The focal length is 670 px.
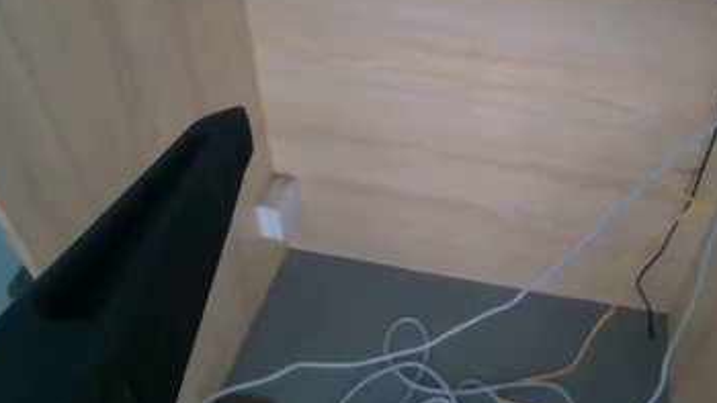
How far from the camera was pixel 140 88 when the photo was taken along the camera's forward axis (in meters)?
0.765

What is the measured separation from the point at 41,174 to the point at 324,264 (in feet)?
2.395

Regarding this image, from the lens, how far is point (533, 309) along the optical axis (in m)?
1.232

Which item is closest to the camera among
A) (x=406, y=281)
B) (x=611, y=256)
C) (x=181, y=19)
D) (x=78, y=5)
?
(x=78, y=5)

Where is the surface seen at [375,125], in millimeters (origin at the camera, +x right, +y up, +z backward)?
(29, 119, -1061)

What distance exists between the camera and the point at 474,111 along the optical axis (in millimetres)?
992

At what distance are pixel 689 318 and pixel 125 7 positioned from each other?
92.7 cm

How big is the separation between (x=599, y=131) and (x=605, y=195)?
0.442ft

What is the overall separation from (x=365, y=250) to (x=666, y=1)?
0.729 metres

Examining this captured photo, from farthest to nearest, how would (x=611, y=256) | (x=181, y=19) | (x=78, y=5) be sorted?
(x=611, y=256)
(x=181, y=19)
(x=78, y=5)

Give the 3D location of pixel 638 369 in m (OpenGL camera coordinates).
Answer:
(0.487, -0.295, -1.139)

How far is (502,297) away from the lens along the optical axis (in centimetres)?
125.1

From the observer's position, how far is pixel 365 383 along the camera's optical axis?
119.5cm

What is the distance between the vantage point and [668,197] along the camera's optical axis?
0.999 metres

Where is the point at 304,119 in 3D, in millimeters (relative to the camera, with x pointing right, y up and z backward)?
(-82, 130, -1085)

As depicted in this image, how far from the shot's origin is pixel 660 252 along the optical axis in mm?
1091

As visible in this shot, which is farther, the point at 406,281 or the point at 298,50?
the point at 406,281

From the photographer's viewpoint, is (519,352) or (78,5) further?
(519,352)

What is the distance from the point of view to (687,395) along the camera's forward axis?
101.9 cm

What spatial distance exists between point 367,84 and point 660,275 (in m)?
0.608

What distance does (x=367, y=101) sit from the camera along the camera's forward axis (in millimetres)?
1025

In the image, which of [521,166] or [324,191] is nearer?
[521,166]
